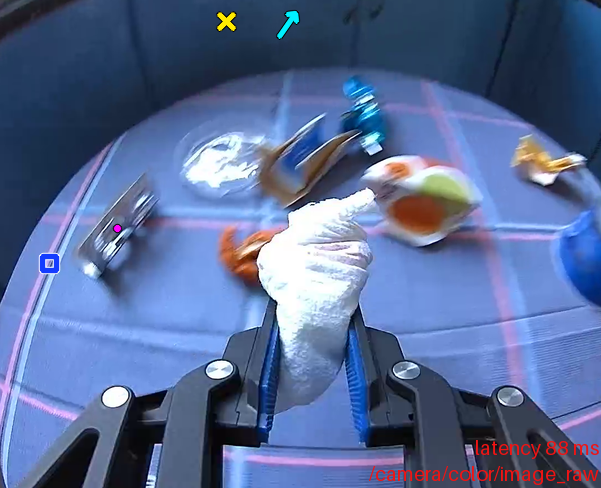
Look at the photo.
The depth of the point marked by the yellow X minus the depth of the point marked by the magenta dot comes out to 0.174 meters.
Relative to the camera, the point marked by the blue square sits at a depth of 0.215 meters.
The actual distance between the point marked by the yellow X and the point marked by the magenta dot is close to 0.335 meters.
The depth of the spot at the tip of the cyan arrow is 0.428 meters.
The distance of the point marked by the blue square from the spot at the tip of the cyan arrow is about 0.459 meters.
